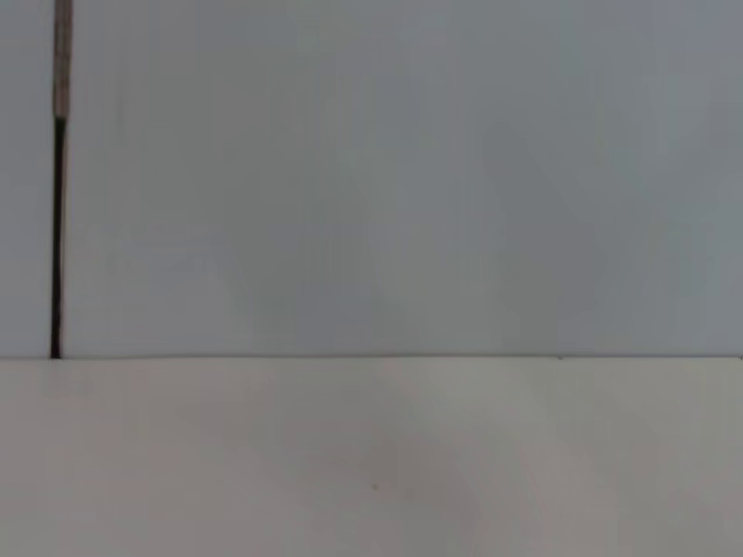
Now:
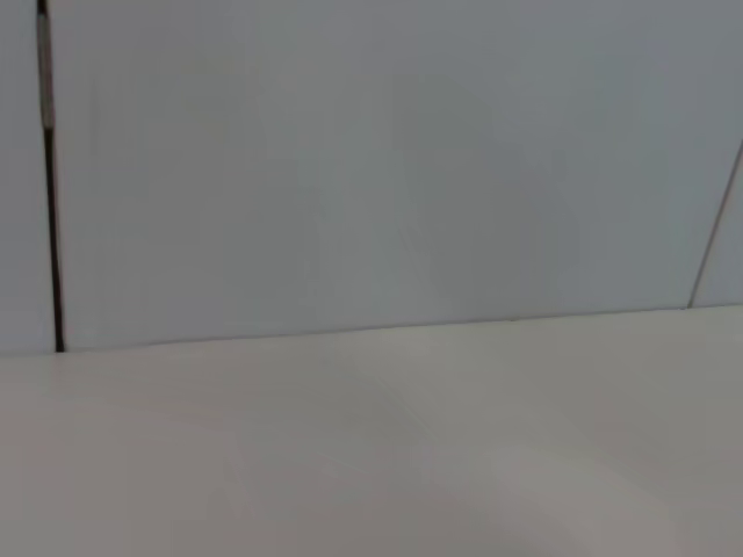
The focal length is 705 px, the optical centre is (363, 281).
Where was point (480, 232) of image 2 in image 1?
[541, 269]
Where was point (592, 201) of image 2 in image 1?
[673, 246]
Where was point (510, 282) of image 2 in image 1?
[562, 321]
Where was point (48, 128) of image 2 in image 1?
[57, 116]
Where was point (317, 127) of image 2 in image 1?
[380, 142]
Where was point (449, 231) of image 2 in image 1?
[508, 265]
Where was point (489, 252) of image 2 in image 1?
[546, 289]
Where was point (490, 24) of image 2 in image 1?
[608, 42]
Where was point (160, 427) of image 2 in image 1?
[157, 483]
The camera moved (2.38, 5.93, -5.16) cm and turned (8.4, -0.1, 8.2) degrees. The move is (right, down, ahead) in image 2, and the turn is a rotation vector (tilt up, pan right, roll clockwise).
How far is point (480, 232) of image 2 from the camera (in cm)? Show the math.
In image 1: (541, 269)
Lens distortion: small
With the camera's turn undone = (541, 269) rotated by (-8.4, 0.1, -8.2) degrees = (547, 347)
Shift in y = 347 - 232 = 115 px
Pixels from centre = 347 - 281 = 66 px
Depth = (focal length × move down - pixels from centre × move ahead) / shift = (705 × 5.93 - 66 × (-5.16)) / 115 = (4180.65 - (-340.56)) / 115 = 4521.21 / 115 = 39.3 cm
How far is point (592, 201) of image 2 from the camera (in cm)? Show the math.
In image 1: (673, 246)
Lens distortion: small
With the camera's turn undone = (673, 246) rotated by (-8.4, 0.1, -8.2) degrees = (673, 305)
Shift in y = 305 - 201 = 104 px
Pixels from centre = 305 - 281 = 24 px
Depth = (focal length × move down - pixels from centre × move ahead) / shift = (705 × 5.93 - 24 × (-5.16)) / 104 = (4180.65 - (-123.84)) / 104 = 4304.49 / 104 = 41.4 cm
